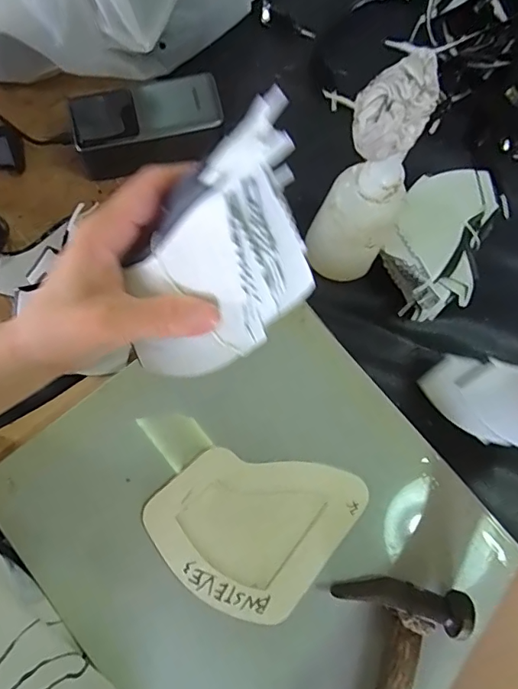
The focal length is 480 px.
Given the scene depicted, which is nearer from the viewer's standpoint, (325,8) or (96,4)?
(96,4)

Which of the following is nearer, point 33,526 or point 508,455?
point 33,526

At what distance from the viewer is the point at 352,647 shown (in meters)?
0.329

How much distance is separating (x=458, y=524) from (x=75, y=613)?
0.283 meters

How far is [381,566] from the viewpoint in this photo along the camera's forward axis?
0.345 m

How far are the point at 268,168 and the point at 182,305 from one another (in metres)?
0.076

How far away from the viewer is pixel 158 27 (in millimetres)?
428

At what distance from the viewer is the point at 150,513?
333 mm

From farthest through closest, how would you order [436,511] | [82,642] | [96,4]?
[96,4]
[436,511]
[82,642]

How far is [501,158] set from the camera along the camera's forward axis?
50.1 cm

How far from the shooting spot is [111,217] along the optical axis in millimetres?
244

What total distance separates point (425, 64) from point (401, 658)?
0.360 meters

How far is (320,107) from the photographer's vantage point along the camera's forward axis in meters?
0.496

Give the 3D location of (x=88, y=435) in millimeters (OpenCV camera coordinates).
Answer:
(-129, 69, 345)

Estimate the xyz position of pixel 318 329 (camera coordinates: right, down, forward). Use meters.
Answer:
(0.045, -0.010, 0.388)

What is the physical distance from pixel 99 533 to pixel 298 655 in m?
0.165

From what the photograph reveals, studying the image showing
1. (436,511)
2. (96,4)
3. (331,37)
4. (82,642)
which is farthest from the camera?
(331,37)

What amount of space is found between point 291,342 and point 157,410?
119 millimetres

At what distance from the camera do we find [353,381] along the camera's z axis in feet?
1.267

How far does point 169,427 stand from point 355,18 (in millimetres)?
457

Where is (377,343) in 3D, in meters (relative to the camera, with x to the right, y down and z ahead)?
(0.103, 0.002, 0.444)

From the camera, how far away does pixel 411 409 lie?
433 millimetres
